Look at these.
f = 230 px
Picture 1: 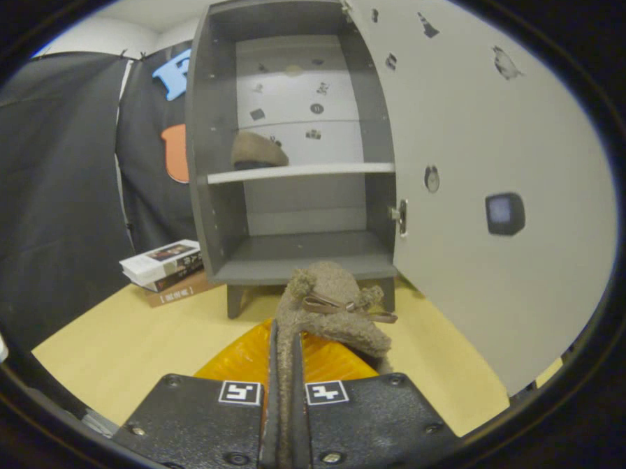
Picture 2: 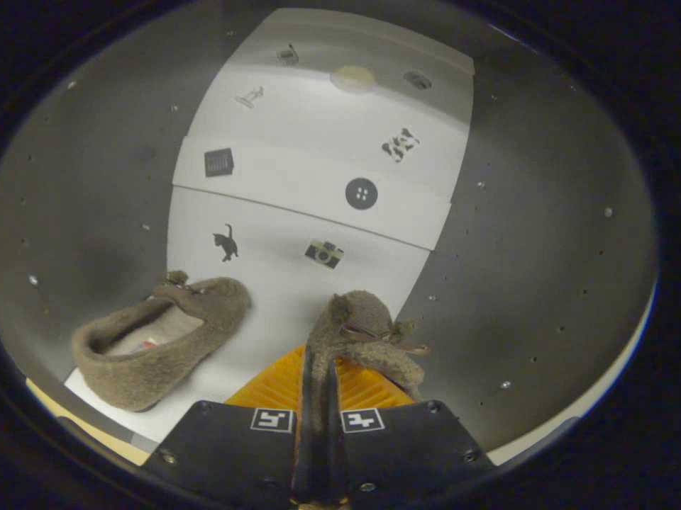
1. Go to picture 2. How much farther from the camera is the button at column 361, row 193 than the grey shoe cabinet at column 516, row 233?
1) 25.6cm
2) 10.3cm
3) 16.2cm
2
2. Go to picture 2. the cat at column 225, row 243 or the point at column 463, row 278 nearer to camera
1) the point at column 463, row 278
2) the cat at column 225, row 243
1
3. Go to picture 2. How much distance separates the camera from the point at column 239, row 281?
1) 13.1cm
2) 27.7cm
2
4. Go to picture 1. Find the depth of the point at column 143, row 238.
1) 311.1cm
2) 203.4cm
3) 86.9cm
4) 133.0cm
3
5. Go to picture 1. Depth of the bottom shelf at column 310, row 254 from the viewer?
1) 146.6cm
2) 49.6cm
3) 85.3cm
2
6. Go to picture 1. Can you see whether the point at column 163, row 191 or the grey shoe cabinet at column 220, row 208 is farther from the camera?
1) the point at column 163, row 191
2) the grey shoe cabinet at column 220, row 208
1
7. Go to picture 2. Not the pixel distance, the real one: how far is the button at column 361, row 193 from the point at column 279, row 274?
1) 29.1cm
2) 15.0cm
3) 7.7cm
2
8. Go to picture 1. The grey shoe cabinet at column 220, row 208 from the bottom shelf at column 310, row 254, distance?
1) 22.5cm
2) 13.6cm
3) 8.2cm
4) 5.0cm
1
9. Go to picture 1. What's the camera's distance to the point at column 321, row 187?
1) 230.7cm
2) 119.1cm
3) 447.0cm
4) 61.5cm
4
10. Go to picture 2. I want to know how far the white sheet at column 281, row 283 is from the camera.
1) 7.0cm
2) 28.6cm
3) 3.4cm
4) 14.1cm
2
